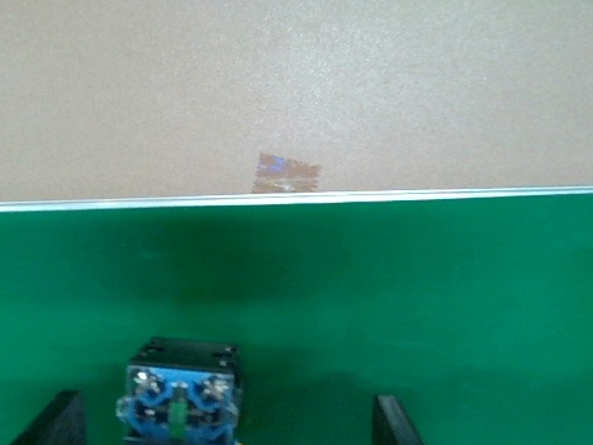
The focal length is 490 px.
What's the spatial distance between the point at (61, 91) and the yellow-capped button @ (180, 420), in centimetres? 16.5 cm
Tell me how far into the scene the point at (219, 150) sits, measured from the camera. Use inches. 9.0 in
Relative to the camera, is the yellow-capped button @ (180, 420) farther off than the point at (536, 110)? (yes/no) no
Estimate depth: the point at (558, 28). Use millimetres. 225 mm
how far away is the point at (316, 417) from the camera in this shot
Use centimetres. 17.1 cm
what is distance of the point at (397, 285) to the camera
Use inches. 6.5 in
